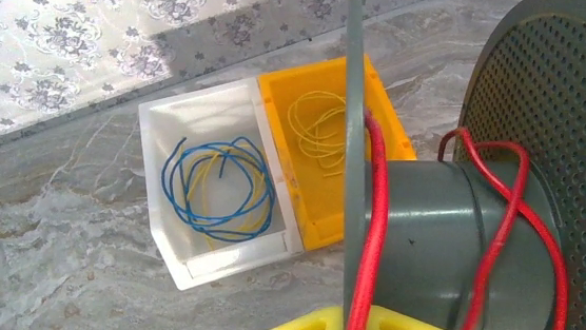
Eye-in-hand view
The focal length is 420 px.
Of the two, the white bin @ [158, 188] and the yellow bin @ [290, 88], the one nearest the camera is the white bin.
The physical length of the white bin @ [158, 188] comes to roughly 7.3 in.
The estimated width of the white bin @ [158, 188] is 4.7 in.
